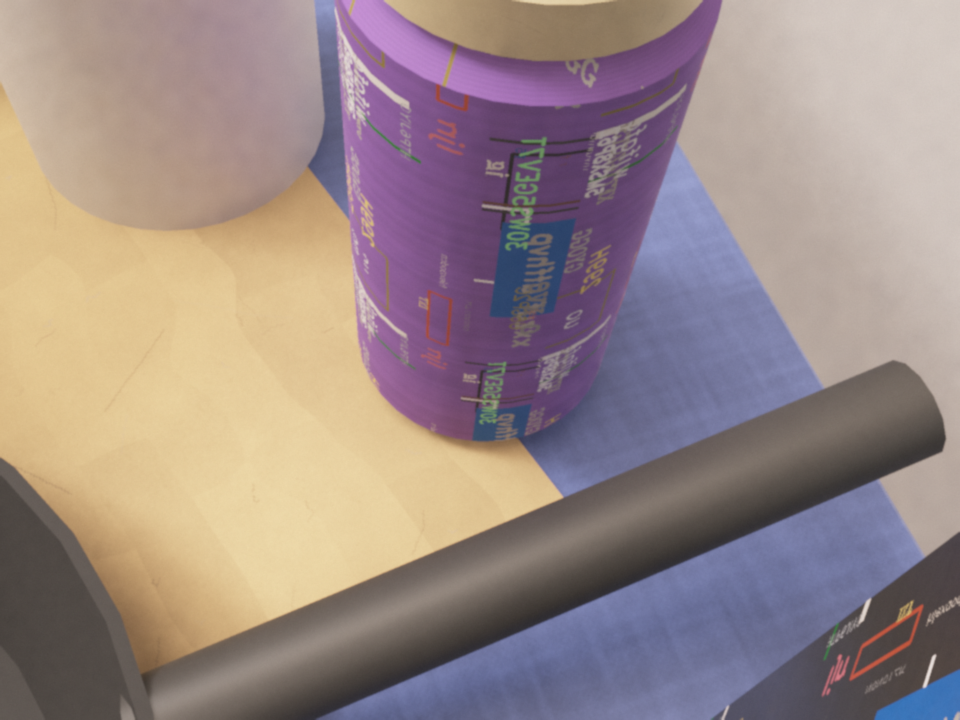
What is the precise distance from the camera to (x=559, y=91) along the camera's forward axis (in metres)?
0.16

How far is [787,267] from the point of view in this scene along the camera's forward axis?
0.88m

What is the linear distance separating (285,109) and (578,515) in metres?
0.15

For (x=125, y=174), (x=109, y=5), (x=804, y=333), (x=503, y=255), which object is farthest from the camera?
(x=804, y=333)

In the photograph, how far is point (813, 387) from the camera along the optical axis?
29.6 cm

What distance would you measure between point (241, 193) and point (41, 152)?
0.06 metres

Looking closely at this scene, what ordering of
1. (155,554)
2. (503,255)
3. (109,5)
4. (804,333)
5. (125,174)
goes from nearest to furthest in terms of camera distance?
1. (503,255)
2. (109,5)
3. (155,554)
4. (125,174)
5. (804,333)

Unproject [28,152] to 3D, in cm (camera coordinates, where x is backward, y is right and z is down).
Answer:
(-31.8, -14.0, -6.4)

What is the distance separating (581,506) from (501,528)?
0.056ft

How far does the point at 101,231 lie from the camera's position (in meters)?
0.30

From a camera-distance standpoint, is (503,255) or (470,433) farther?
(470,433)

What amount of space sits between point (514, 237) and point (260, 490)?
0.370 feet

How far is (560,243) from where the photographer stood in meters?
0.20

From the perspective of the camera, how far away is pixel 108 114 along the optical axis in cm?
26.4

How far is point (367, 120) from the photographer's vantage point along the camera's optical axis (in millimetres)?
188

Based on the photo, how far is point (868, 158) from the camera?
0.74 m

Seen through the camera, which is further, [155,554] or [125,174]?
[125,174]

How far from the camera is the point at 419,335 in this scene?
0.769 feet

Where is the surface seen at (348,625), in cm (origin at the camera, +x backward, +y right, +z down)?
(-19.9, -2.6, 5.2)

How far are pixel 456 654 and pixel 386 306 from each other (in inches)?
3.13

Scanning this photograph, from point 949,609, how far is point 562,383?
0.17m

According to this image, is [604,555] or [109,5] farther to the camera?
[109,5]

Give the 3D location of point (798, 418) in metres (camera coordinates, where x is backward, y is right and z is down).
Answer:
(-0.209, 0.065, 0.012)
